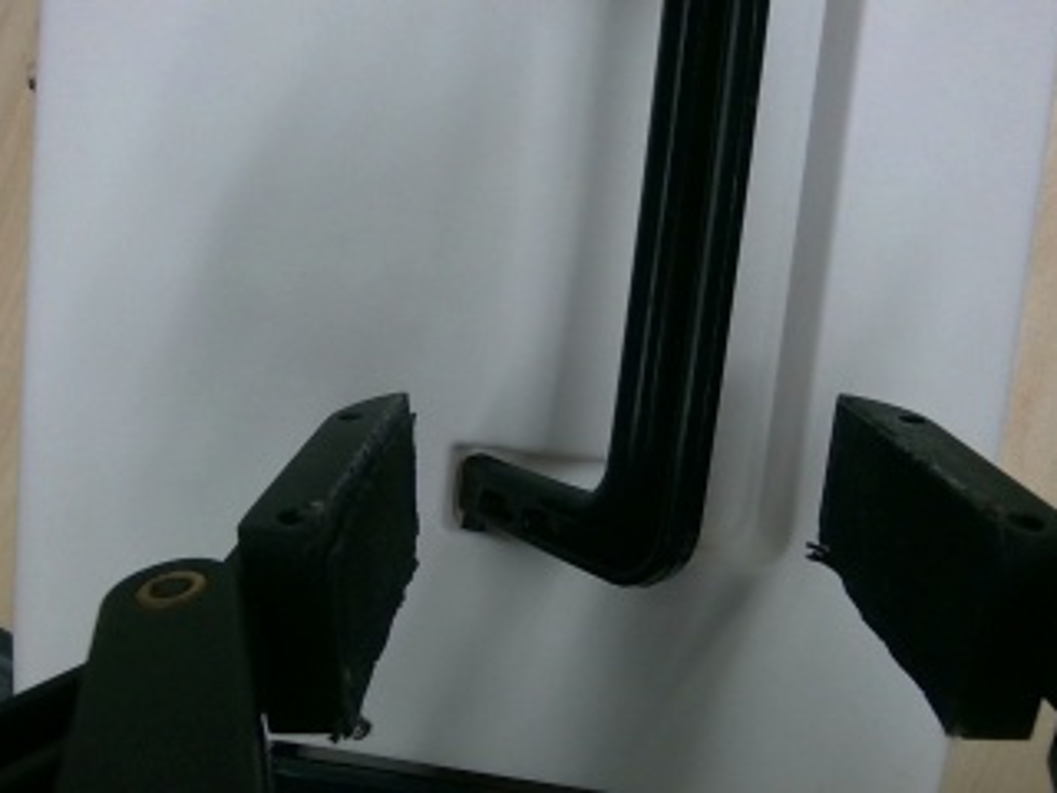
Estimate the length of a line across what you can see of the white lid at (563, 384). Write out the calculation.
Actual size ≈ 17.8 cm
Edge pixels: (24, 364), (1001, 402)
Size in pixels = √((1001 - 24)² + (402 - 364)²) = 978 px
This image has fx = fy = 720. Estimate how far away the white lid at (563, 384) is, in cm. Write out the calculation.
Distance = focal length · actual size / size in pixels = 720 · 17.8 / 978 = 13.1 cm
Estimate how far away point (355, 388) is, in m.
0.129
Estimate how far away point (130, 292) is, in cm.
13.0
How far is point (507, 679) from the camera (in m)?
0.133
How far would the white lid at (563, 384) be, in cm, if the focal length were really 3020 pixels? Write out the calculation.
Distance = focal length · actual size / size in pixels = 3020 · 17.8 / 978 = 55.0 cm
